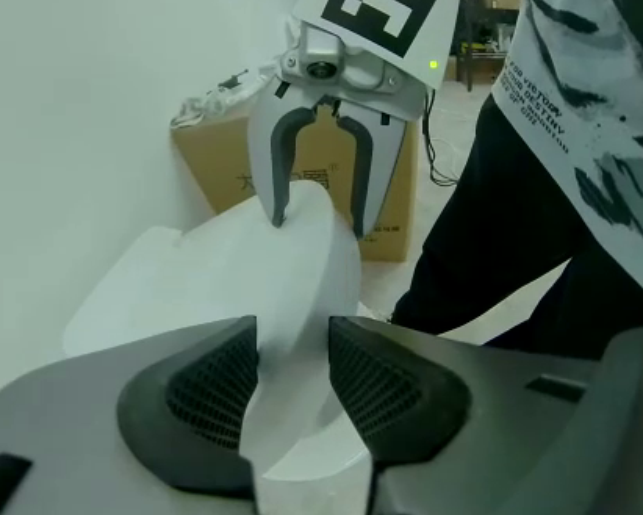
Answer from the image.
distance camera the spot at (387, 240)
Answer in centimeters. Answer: 86
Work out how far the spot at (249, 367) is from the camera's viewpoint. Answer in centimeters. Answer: 9
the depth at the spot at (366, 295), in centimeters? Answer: 90
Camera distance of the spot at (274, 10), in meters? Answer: 1.15
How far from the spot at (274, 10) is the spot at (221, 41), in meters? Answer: 0.91
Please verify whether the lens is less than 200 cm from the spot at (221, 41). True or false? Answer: True.
